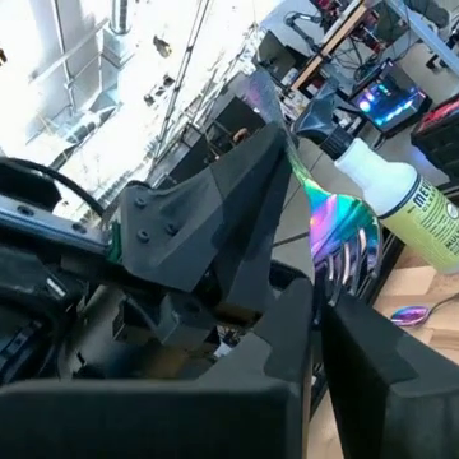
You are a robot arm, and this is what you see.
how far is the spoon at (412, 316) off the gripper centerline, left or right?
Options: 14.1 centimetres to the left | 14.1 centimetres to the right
14.1 centimetres to the right
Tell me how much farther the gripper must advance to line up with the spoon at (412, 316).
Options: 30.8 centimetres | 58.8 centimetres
30.8 centimetres
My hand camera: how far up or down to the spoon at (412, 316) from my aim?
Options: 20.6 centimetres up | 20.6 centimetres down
20.6 centimetres down
